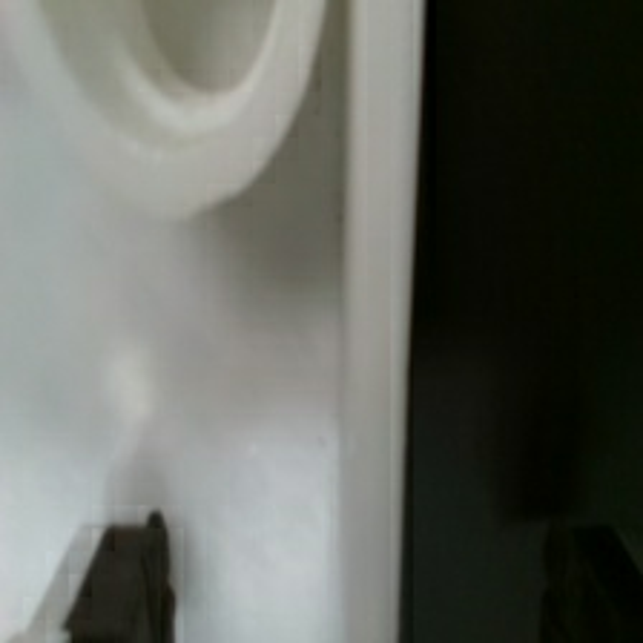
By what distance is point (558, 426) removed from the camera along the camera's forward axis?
91mm

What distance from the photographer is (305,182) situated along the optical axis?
8.0cm

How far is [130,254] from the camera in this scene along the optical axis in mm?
78

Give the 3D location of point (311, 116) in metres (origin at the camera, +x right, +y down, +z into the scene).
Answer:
(-0.003, -0.019, 0.078)

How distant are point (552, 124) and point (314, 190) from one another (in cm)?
4.2

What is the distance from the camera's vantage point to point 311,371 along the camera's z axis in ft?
0.283

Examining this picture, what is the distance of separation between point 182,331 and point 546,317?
0.219ft

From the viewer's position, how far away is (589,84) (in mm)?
79

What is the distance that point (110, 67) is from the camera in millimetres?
68

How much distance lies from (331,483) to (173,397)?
0.032 metres

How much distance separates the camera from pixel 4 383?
0.247 ft

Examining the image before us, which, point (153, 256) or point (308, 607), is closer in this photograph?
point (153, 256)

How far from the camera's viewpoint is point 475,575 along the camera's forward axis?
9.7cm

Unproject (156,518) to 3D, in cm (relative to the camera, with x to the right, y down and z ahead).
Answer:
(-3.0, 2.0, 8.0)

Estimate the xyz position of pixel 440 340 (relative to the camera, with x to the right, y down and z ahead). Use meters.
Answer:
(0.022, 0.003, 0.087)

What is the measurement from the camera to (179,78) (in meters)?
0.075

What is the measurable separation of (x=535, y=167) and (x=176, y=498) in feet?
0.235

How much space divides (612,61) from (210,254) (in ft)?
0.237

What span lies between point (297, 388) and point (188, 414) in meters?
0.021
